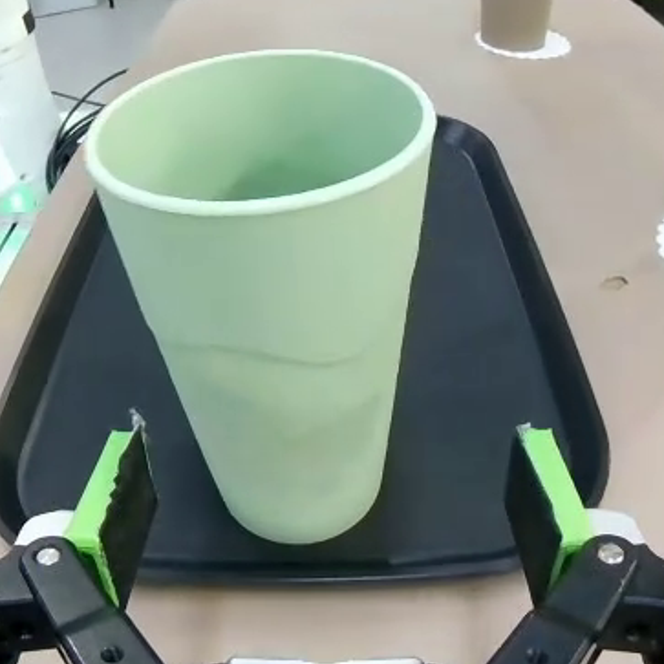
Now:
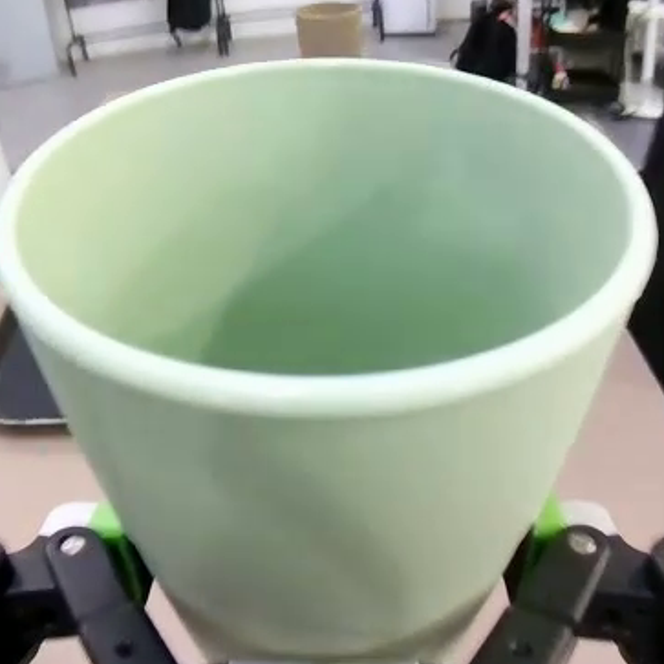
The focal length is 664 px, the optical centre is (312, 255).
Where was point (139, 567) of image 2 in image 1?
on the gripper
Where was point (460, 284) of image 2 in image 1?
out of view
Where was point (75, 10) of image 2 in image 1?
out of view
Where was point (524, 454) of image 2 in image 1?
out of view
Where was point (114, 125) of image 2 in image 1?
moved
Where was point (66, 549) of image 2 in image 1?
on the gripper
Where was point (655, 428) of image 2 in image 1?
out of view
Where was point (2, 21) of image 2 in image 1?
out of view
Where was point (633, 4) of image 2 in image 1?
out of view
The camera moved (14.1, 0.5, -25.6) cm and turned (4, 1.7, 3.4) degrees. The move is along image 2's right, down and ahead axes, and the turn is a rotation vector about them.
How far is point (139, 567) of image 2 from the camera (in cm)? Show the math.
Same point in image 1: it moves with the camera, so can't triangulate
Depth ≈ 10.2 cm
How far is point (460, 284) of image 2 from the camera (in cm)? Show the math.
Same point in image 1: out of view, so can't triangulate
Depth ≈ 12.0 cm
